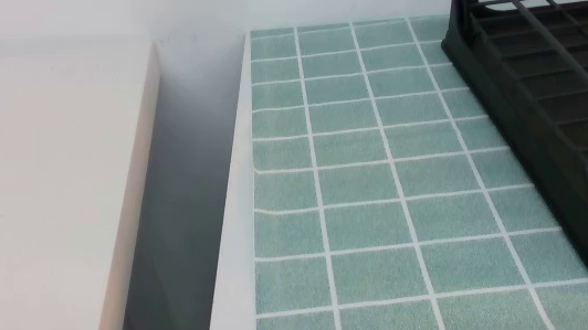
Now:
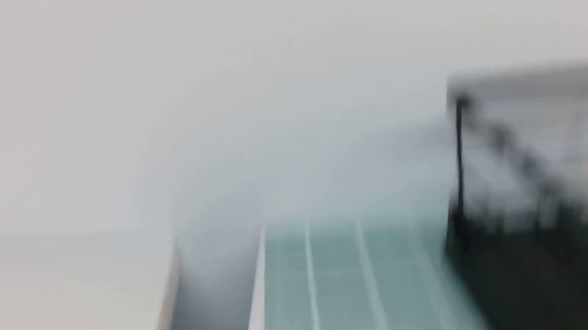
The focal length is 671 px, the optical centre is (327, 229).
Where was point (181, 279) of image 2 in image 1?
[162, 85]
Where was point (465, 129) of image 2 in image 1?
out of view
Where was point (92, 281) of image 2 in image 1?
[65, 86]
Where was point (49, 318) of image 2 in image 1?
[23, 124]
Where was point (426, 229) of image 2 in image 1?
[425, 23]
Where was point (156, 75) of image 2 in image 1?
out of view
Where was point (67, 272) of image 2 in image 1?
[38, 76]
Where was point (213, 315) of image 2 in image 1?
[199, 124]
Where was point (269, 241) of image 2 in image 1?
[254, 40]
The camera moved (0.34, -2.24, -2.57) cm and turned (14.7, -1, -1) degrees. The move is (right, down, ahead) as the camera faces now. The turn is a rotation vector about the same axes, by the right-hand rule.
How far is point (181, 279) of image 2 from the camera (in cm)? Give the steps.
Same point in image 1: (162, 85)
Lens distortion: small
With the camera's turn undone = (162, 85) rotated by (-14.7, 1, 1) degrees = (179, 257)
Parallax in y = 257 - 279 = -22 px
Pixels from centre = 257 - 229 = 28 px
Depth = (focal length * move down - pixels from centre * move ahead) / parallax = (671 * (-2.24) - 28 * (-2.57)) / (-22) = (-1503.04 - (-71.96)) / (-22) = -1431.08 / (-22) = 65.0 cm
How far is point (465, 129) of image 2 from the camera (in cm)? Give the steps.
Same point in image 1: out of view, so can't triangulate
Depth by eye ~ 58.0 cm
